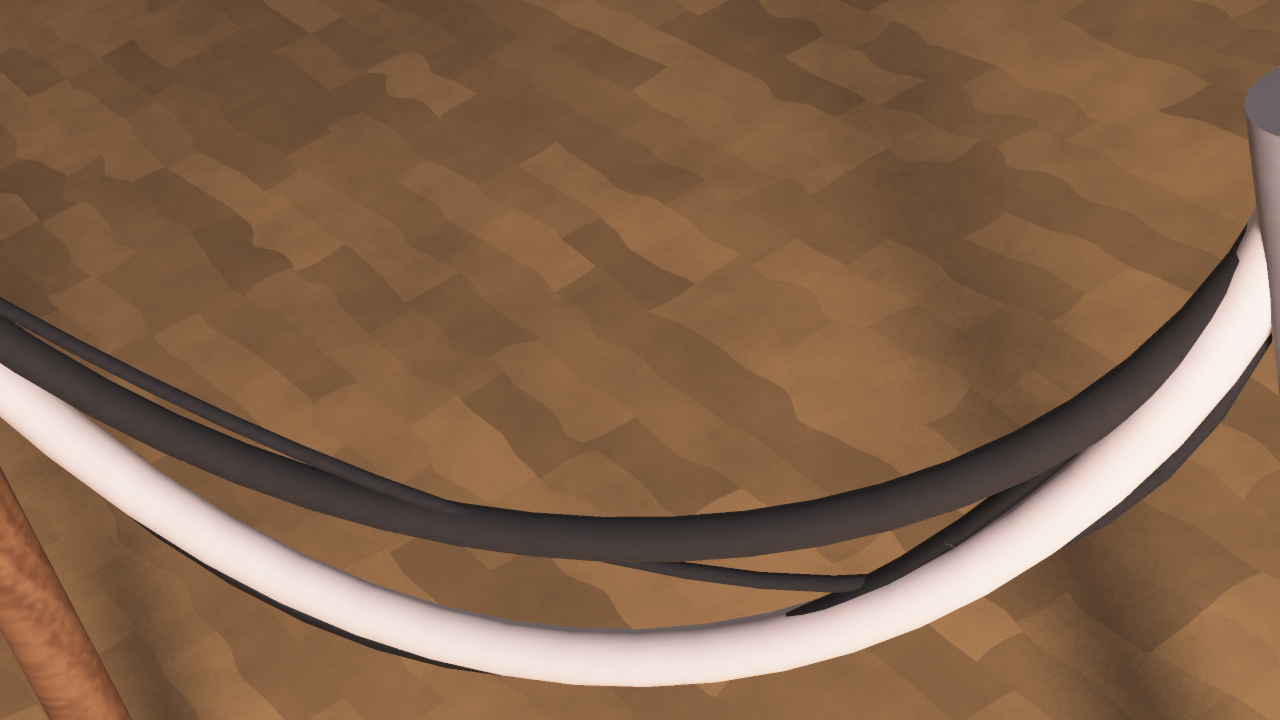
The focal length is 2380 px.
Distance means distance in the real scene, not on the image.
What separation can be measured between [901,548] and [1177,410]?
0.483 m

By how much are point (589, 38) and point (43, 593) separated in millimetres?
756

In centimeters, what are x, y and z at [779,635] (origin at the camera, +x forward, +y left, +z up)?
(47.3, -2.8, -5.5)

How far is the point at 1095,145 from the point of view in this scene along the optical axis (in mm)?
1064

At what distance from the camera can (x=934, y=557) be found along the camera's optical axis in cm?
44.7

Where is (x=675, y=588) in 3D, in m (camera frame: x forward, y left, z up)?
(0.893, -0.013, -0.086)

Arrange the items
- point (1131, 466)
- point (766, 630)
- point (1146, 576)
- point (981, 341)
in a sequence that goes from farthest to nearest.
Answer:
point (981, 341)
point (1146, 576)
point (766, 630)
point (1131, 466)

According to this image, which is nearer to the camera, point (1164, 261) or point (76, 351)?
point (76, 351)

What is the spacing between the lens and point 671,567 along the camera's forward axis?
47.6 centimetres

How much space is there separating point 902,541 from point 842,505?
44.0 centimetres

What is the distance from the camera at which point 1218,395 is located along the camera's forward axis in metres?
0.396

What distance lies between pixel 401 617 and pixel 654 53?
2.488ft

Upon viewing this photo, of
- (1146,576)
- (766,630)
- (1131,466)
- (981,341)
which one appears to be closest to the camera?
(1131,466)

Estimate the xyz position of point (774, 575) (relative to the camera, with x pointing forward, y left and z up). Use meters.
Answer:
(0.469, -0.026, -0.042)

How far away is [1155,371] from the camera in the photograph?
1.305ft

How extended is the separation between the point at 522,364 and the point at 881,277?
16.0cm

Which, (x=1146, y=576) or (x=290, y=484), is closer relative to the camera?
(x=290, y=484)

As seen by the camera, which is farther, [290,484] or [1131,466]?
[290,484]

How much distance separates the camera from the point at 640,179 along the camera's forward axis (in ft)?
3.740

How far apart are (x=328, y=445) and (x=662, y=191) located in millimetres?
211

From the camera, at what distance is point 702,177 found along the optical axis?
44.37 inches

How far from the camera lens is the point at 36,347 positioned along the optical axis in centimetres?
50.6

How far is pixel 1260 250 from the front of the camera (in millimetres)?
374
